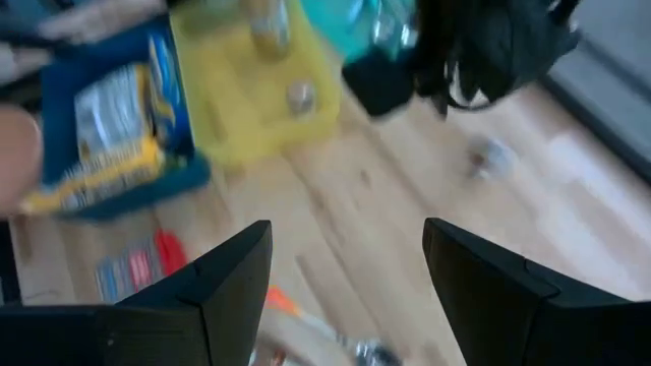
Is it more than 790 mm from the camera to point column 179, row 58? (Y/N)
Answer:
N.
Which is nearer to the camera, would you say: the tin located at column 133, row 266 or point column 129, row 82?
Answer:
The tin located at column 133, row 266 is the nearer one.
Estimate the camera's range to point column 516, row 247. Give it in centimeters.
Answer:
Roughly 37.8 cm.
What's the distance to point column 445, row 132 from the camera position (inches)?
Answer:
17.4 in from the camera.
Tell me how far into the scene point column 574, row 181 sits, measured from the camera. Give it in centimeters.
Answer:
40.1 cm, roughly.
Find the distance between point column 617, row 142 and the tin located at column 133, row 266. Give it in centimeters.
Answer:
59.1 cm
